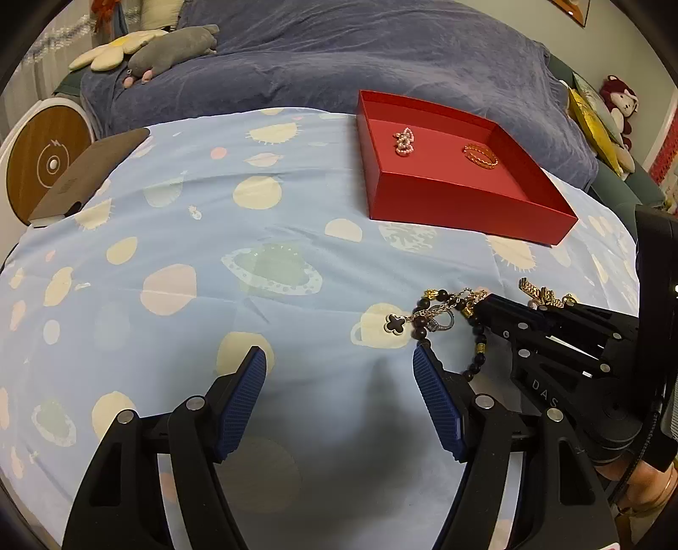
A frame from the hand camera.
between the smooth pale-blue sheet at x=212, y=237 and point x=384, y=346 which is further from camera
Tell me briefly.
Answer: The smooth pale-blue sheet at x=212, y=237, by depth.
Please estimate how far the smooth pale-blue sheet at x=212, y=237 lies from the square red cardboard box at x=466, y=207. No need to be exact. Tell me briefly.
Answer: The distance is about 8 inches.
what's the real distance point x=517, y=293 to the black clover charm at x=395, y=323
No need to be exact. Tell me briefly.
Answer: It's about 5 inches.
